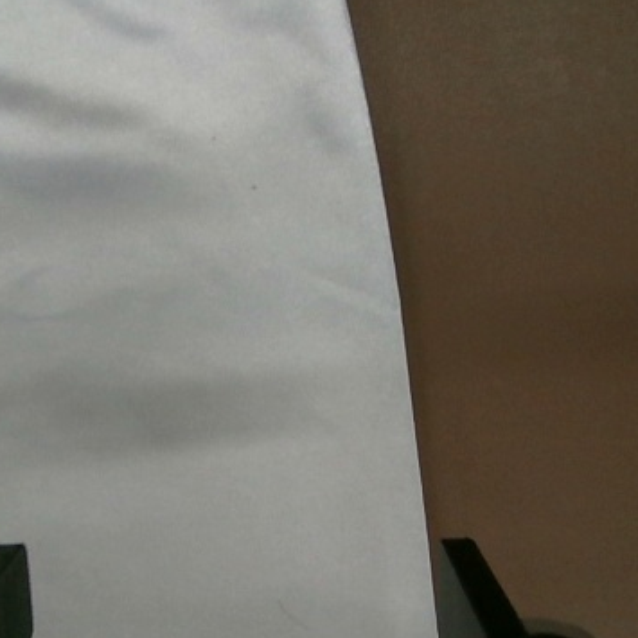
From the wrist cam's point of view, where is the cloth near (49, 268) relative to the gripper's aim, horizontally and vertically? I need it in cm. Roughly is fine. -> left 8 cm, up 6 cm
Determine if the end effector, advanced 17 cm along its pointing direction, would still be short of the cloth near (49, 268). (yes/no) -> no
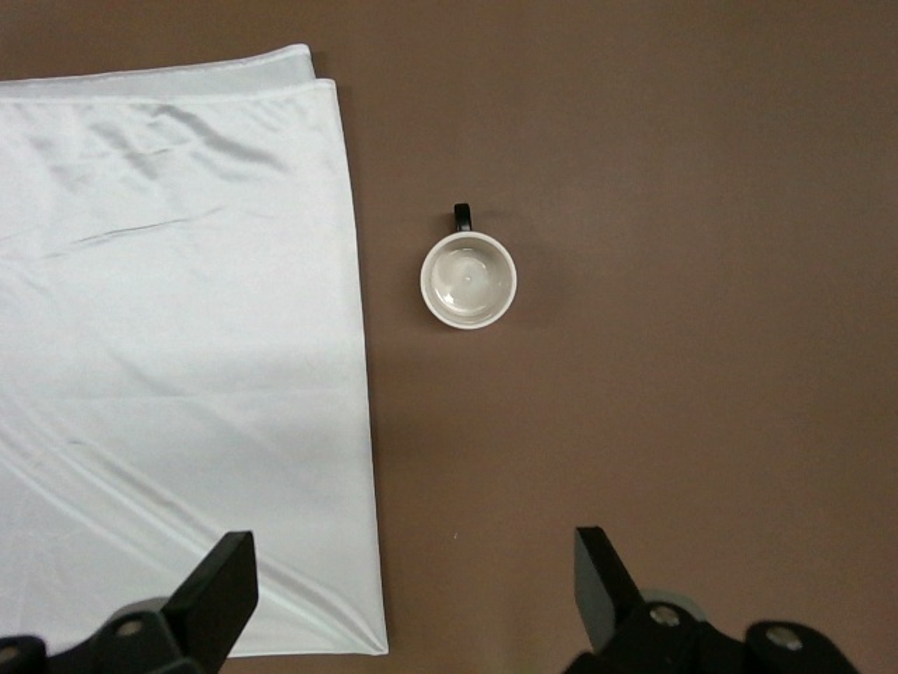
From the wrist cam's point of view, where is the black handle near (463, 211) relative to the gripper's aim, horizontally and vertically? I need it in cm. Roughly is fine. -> right 3 cm, up 14 cm
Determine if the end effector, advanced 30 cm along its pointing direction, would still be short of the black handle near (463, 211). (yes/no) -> yes
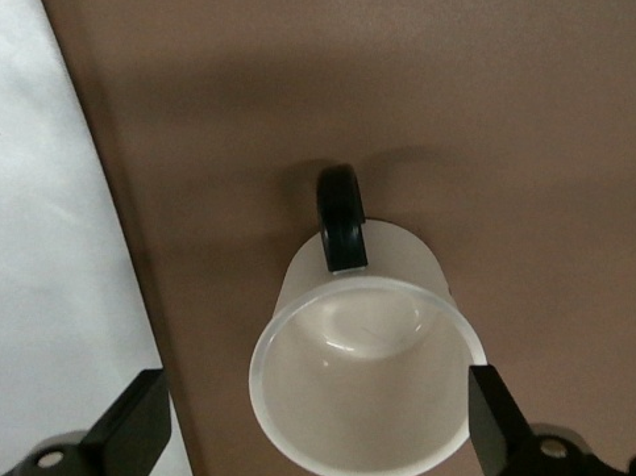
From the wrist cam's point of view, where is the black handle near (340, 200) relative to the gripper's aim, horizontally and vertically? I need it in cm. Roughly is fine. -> right 1 cm, up 5 cm
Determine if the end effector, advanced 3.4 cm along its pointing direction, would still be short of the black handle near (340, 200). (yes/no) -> yes
